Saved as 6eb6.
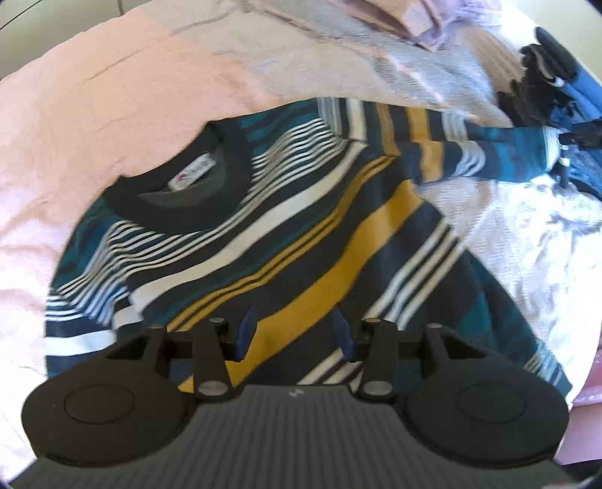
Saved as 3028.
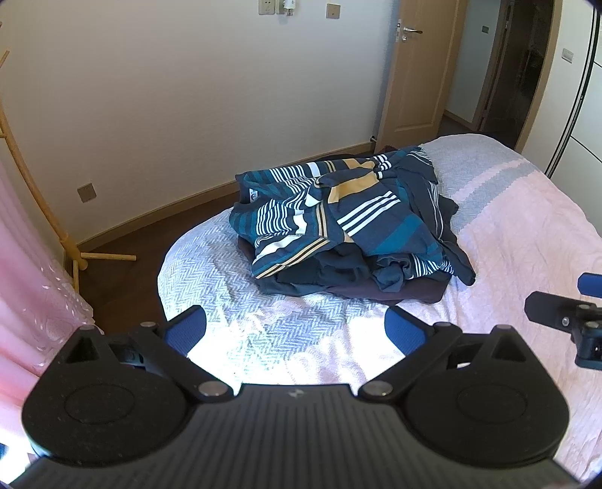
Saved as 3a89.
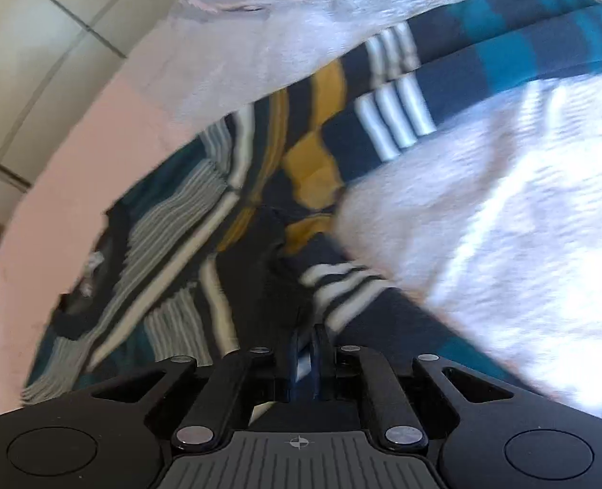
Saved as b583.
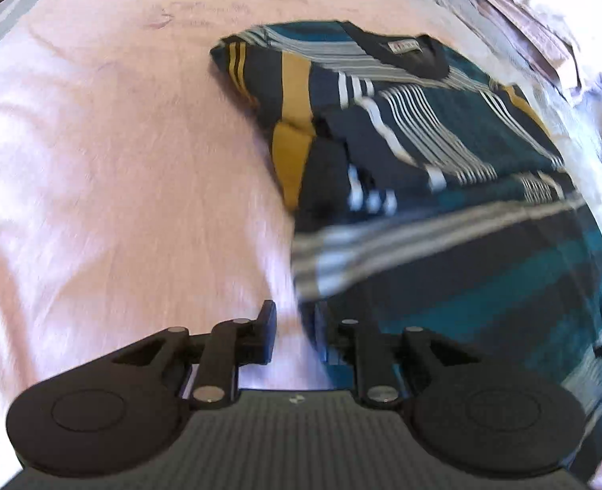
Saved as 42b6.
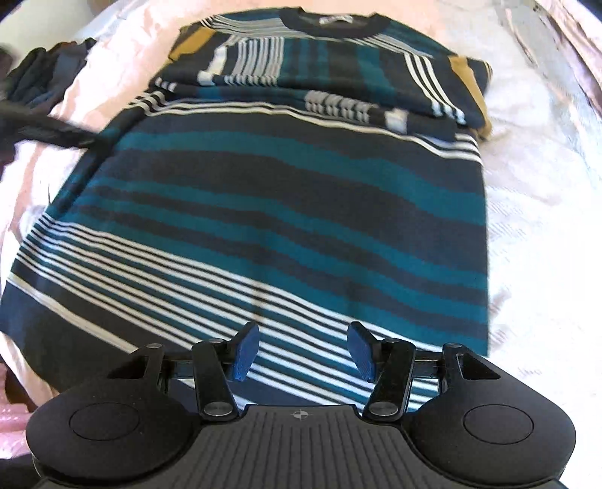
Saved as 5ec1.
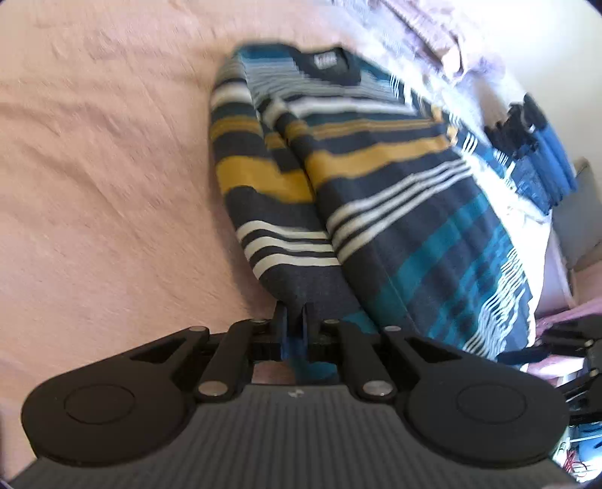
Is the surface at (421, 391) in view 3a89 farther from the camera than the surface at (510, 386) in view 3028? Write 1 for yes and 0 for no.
1
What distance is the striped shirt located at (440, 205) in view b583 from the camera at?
212mm
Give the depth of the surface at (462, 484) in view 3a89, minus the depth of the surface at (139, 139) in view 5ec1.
-160mm
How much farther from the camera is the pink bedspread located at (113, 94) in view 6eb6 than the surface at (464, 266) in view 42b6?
120mm
